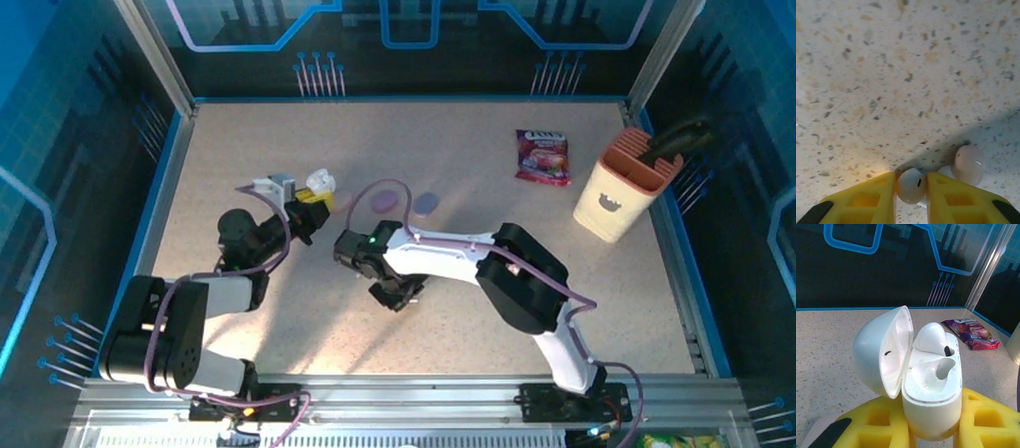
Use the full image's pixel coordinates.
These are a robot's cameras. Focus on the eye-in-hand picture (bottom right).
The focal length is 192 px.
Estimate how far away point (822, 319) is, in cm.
42.4
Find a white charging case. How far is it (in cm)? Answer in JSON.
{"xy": [931, 401], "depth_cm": 5.6}
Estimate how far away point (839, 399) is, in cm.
27.2
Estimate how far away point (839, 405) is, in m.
0.266
